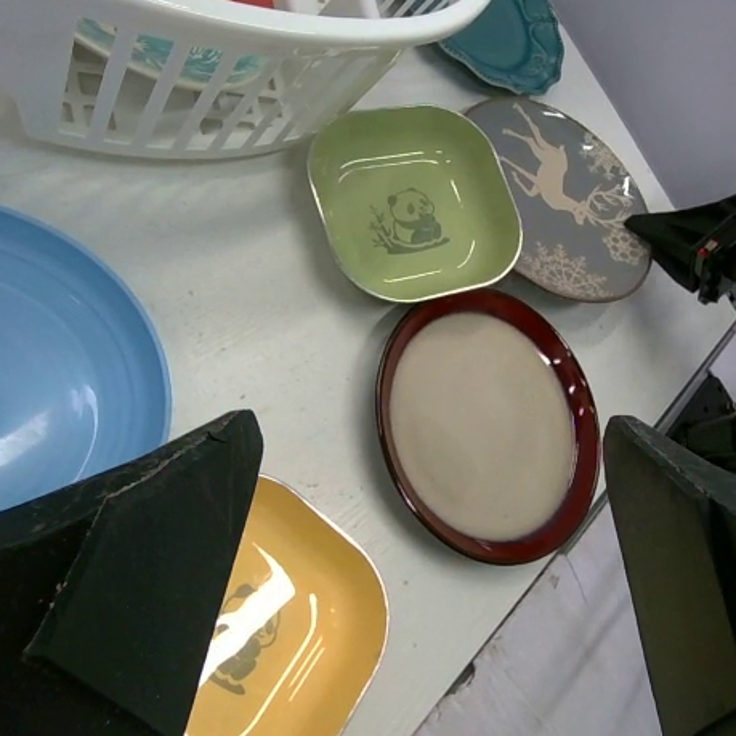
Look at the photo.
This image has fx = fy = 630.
side-to-side offset of the yellow plate at pixel x=300, y=630 from fingertips
Answer in inches. Roughly is fine. Count right as positive.
-3
How distant is the green plate at pixel x=416, y=202 from the gripper fingertips in inches? Roughly is fine.
15
Camera-to-light blue plate at pixel x=58, y=368 range in inches? Roughly is fine.
12
the depth at the yellow plate at pixel x=300, y=630 in inches? Roughly is fine.
14
Identify whether the light blue plate at pixel x=58, y=368 is left or right of the gripper in the image.
left
